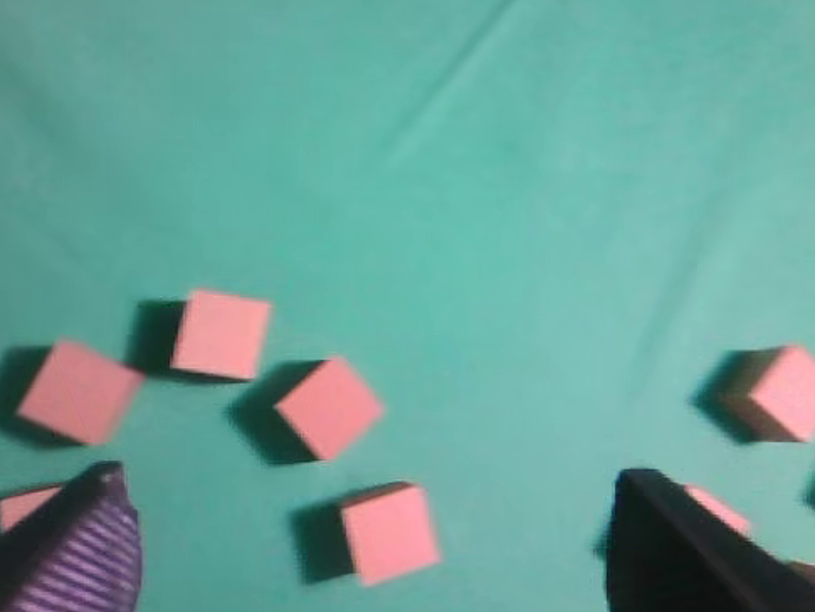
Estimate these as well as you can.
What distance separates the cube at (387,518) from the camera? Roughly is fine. ~12 inches
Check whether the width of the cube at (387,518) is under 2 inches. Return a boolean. true
